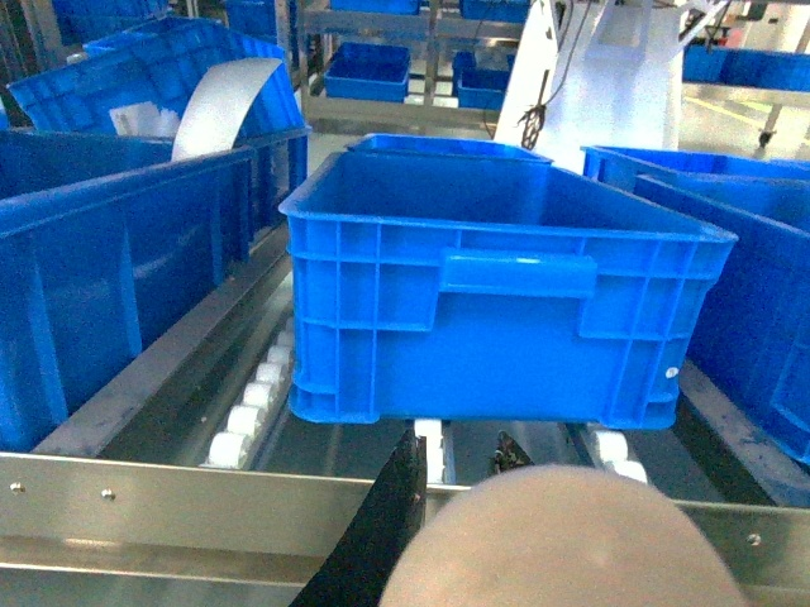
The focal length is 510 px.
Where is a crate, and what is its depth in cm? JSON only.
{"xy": [471, 287], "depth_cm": 33.6}
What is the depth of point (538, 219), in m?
0.76
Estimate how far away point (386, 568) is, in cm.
7.0
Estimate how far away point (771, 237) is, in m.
0.42
